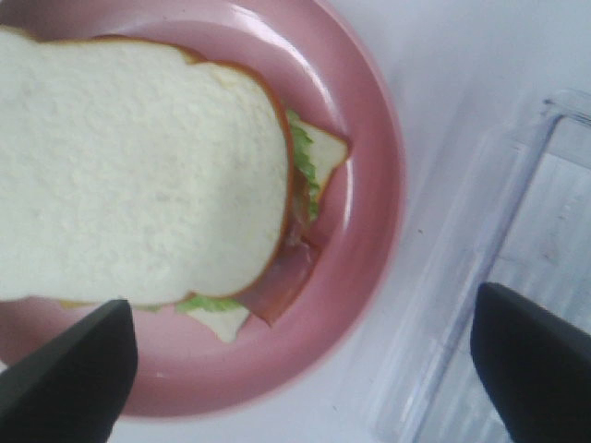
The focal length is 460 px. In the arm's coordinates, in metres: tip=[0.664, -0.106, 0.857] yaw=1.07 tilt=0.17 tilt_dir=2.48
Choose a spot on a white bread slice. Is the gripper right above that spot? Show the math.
White bread slice: at (146, 159)
Going straight down, the gripper lands at: (286, 243)
Error right in the picture ≈ -0.053 m
Error up in the picture ≈ 0.036 m
Picture right, in the arm's axes = (cos(yaw), sin(yaw)) = (cos(1.07), sin(1.07)) = (0.480, 0.877)
Picture up, in the arm's axes = (-sin(yaw), cos(yaw)) = (-0.877, 0.480)
Move = error right × picture right + error up × picture up = -0.053 × (0.480, 0.877) + 0.036 × (-0.877, 0.480) = (-0.057, -0.029) m
Goal = tip + move = (0.664, -0.106) + (-0.057, -0.029) = (0.607, -0.135) m
Length of the move = √((-0.057)² + (-0.029)²) = 0.064 m
Lined up (within 0.02 m)? 0.064 ≥ 0.02, so no
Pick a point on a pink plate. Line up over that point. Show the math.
Pink plate: at (307, 53)
Going straight down, the gripper lands at: (286, 243)
Error right in the picture ≈ 0.010 m
Error up in the picture ≈ 0.081 m
Picture right, in the arm's axes = (cos(yaw), sin(yaw)) = (cos(1.07), sin(1.07)) = (0.480, 0.877)
Picture up, in the arm's axes = (-sin(yaw), cos(yaw)) = (-0.877, 0.480)
Move = error right × picture right + error up × picture up = 0.010 × (0.480, 0.877) + 0.081 × (-0.877, 0.480) = (-0.066, 0.048) m
Goal = tip + move = (0.664, -0.106) + (-0.066, 0.048) = (0.598, -0.058) m
Length of the move = √((-0.066)² + 0.048²) = 0.082 m
Lined up before moving (within 0.02 m)? 0.082 ≥ 0.02, so no
